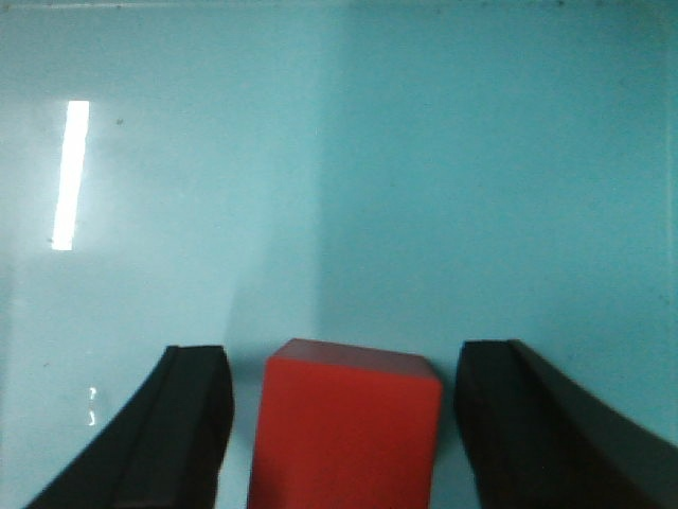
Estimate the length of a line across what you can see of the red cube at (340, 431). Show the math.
Physical size ≈ 3.6 cm
Edges: (258, 421), (437, 443)
Size in pixels = √((437 − 258)² + (443 − 421)²) = 180 px
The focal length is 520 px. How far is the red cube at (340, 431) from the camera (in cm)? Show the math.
Depth = focal length × physical size / size in pixels = 520 × 3.6 / 180 = 10.4 cm
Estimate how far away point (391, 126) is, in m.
0.14
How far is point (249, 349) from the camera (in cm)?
14.0
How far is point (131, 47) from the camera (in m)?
0.15
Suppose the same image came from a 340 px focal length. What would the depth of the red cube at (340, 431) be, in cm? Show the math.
Depth = focal length × physical size / size in pixels = 340 × 3.6 / 180 = 6.8 cm
